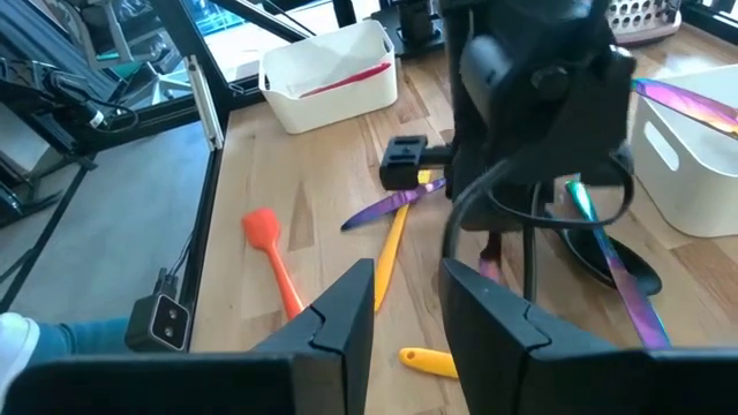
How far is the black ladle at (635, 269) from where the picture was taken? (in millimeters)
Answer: 300 mm
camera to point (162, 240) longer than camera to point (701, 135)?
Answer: yes
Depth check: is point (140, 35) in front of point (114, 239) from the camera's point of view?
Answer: no
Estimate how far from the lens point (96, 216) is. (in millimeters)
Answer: 1946 mm
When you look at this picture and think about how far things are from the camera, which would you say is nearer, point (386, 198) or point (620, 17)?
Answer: point (386, 198)
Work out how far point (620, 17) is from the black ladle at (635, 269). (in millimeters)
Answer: 404 mm
